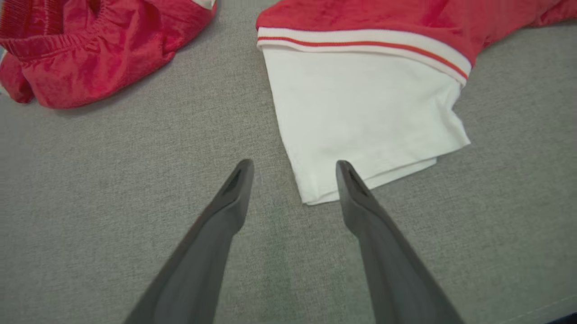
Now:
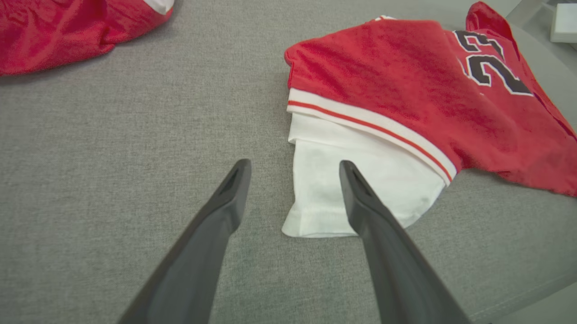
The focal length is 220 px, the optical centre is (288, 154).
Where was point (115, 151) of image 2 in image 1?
[199, 148]
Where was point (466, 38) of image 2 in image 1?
out of view
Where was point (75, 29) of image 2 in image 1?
[139, 44]
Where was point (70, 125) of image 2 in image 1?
[157, 132]
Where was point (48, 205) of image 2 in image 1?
[155, 205]
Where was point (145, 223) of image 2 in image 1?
hidden
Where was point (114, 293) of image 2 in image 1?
[227, 277]
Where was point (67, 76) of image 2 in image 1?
[142, 90]
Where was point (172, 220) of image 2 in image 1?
[265, 204]
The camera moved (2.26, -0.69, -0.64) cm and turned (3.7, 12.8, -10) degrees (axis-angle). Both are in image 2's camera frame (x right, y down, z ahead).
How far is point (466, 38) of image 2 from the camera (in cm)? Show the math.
Match in image 1: out of view, so can't triangulate
Depth by eye ≈ 24.8 cm
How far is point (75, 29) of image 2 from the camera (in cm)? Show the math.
Match in image 1: (139, 44)
Lens distortion: too large to triangulate
Depth by eye ≈ 16.4 cm
